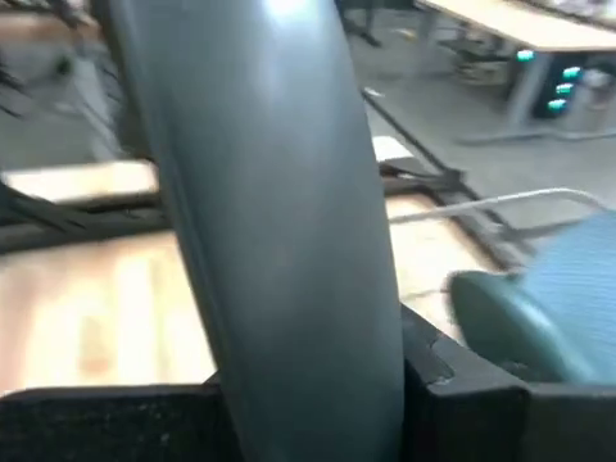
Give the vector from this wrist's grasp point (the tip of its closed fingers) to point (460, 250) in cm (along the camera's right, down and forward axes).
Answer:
(19.0, 0.8, 44.2)

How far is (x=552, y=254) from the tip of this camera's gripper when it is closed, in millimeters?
333

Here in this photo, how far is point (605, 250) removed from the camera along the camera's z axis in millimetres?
336

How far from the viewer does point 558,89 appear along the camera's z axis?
2.724 m

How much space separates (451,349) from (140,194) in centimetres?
58.1

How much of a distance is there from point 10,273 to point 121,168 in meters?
0.235

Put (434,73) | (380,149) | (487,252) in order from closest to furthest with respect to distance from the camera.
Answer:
(487,252) → (380,149) → (434,73)

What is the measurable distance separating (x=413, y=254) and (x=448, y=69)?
140.75 inches

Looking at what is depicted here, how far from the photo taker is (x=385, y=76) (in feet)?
11.159

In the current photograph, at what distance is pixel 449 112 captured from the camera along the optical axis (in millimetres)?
2919

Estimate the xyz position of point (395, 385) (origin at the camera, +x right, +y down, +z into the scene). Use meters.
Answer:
(0.013, 0.023, 0.063)

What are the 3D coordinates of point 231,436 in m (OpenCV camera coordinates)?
(-0.007, 0.018, 0.036)

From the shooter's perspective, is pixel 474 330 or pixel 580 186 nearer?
pixel 474 330

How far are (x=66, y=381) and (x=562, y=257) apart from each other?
457 mm

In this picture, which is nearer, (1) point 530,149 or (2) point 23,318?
(2) point 23,318

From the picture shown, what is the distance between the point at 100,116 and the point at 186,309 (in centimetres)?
146.8

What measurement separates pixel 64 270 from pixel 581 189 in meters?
2.496

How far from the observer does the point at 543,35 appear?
7.138 feet

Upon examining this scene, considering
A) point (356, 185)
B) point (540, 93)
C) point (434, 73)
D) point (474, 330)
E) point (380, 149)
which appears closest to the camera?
point (356, 185)

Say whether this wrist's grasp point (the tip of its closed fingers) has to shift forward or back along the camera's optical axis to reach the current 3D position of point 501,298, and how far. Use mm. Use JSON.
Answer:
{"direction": "forward", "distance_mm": 129}

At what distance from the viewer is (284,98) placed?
52mm

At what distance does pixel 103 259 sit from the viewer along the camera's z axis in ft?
1.646

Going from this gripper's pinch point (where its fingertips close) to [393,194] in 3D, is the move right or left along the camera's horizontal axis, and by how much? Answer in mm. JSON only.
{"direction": "right", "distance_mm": 117}

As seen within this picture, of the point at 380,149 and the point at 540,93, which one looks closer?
the point at 380,149

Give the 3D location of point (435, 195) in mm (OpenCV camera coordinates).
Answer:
(193, -53, 628)

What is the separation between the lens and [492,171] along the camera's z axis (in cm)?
231.1

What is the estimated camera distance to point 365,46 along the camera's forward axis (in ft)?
13.015
